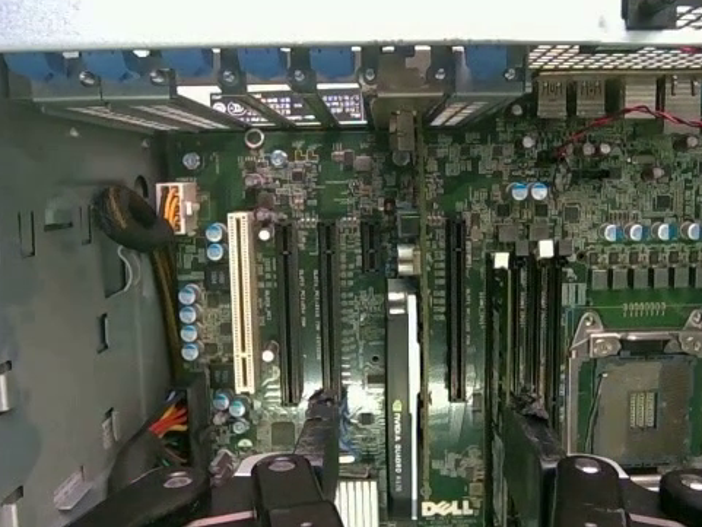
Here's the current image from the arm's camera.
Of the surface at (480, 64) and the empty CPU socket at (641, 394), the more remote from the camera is the empty CPU socket at (641, 394).
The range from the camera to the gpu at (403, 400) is 21.8 centimeters.
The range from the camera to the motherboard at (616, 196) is 27.1 centimeters.
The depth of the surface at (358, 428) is 29.4 centimeters.
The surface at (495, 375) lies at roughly 28.5 centimeters from the camera.
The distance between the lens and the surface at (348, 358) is 28.9 centimeters.
